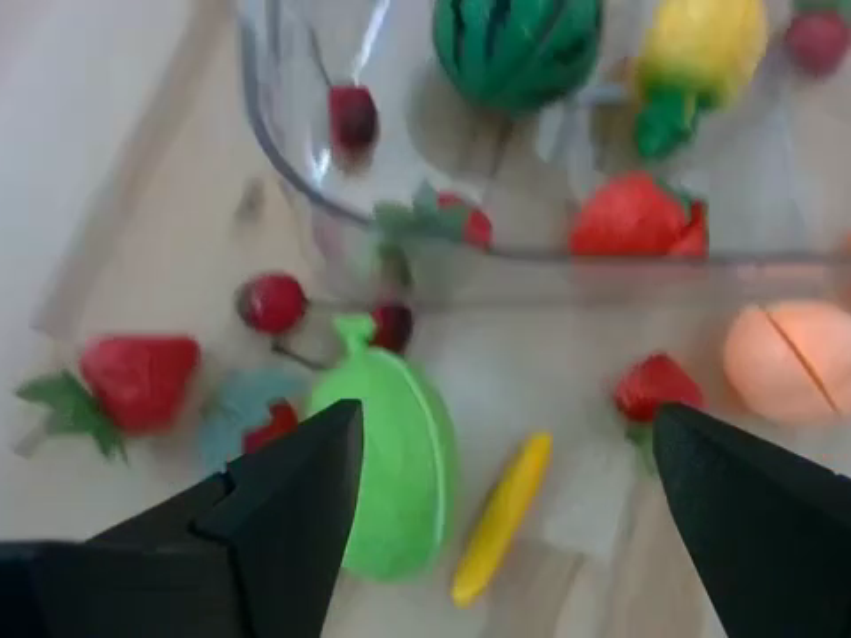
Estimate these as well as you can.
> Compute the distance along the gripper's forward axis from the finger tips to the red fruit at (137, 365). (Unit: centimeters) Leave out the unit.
5.8
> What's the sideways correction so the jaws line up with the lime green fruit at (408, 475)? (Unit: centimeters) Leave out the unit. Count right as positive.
-2.5
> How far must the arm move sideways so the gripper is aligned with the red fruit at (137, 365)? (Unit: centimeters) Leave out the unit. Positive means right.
-10.5
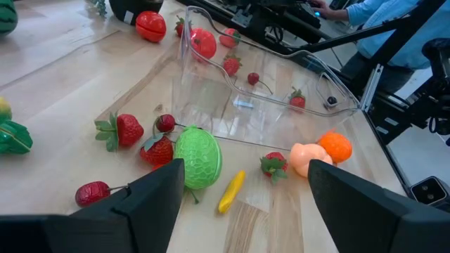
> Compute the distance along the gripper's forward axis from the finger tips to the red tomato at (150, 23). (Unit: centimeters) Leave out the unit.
29.0
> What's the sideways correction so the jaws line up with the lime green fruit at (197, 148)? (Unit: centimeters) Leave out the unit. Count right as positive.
-3.7
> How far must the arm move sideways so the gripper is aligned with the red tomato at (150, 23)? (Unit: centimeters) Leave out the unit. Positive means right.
-13.0
